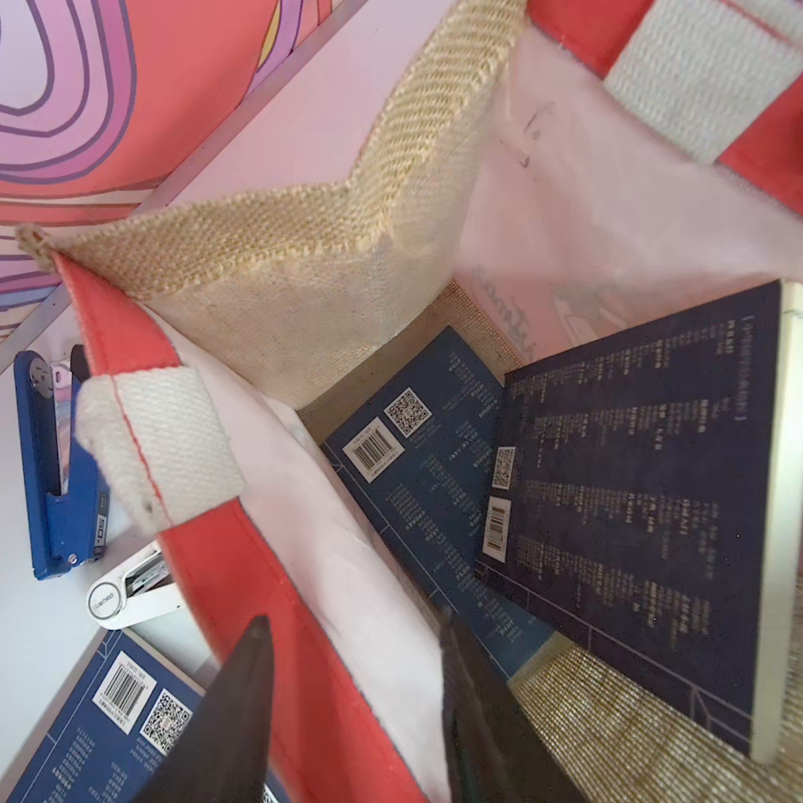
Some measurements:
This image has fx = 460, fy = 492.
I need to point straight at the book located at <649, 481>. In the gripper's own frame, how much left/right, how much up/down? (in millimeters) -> Move the gripper 116 millimeters to the right and 25 millimeters down.
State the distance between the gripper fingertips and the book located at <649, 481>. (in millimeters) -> Something like 144 millimeters.
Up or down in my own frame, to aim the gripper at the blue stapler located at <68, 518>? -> You'd move down.
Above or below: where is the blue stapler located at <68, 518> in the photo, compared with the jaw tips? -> In the photo, the blue stapler located at <68, 518> is above the jaw tips.
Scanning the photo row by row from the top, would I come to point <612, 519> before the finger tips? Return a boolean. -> True.
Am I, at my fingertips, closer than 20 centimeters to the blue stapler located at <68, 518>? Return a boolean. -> false
